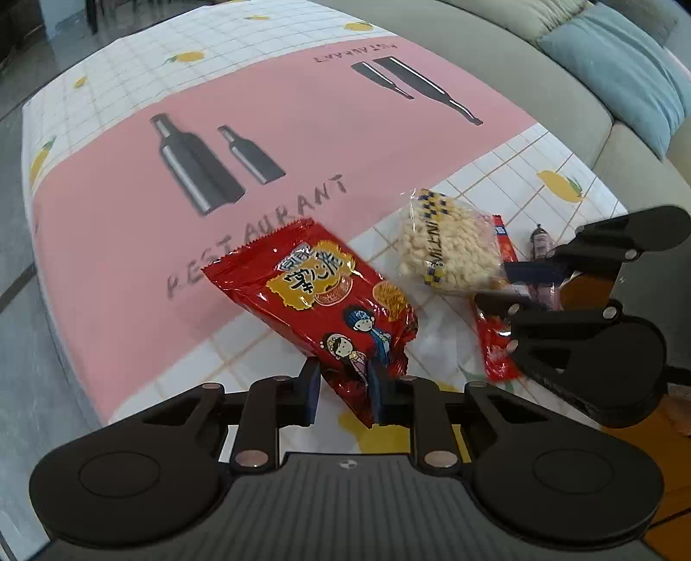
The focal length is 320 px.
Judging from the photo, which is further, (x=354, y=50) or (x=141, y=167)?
(x=354, y=50)

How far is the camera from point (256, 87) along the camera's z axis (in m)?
0.31

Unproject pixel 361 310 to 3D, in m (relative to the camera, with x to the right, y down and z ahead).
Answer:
(0.007, 0.010, 0.151)

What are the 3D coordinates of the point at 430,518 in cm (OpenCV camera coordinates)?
(1.5, 4.0, 4.5)

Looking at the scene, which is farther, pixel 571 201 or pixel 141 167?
pixel 571 201

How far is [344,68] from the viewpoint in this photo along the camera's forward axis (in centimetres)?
34.7

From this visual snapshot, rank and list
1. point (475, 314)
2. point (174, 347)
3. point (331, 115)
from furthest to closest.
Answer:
point (331, 115) > point (475, 314) > point (174, 347)

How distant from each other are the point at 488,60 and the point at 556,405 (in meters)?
0.58

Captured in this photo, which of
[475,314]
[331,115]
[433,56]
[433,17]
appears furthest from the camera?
[433,17]

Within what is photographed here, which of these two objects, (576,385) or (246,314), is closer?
(576,385)

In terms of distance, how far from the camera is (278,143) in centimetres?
26.9

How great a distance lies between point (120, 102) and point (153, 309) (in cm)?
30.9

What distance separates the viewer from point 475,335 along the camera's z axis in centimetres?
21.6

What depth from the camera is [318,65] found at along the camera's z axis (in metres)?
0.34

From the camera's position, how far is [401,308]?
15.9 cm

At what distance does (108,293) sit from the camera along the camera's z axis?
19.0cm

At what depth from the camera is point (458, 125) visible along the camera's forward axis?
0.32m

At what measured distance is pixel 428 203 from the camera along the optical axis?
22.2 cm

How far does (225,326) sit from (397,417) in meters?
0.14

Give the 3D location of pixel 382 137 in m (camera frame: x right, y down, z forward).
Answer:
(0.035, -0.148, 0.292)

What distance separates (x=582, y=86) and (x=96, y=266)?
3.138ft

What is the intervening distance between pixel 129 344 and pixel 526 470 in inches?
8.80

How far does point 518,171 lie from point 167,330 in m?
0.37
